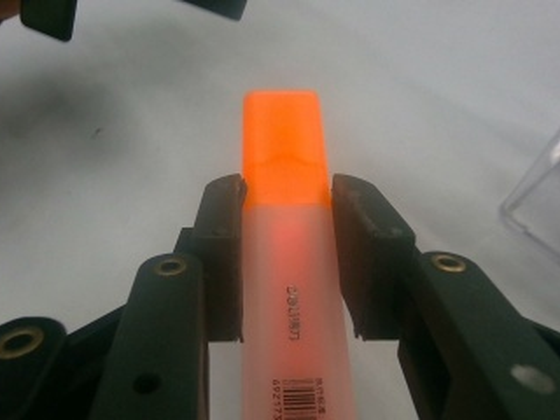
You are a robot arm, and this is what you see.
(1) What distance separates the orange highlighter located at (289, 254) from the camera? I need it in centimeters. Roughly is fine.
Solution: 9
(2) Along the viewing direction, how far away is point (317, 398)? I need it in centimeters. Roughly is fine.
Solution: 8
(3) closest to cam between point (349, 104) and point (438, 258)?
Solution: point (438, 258)
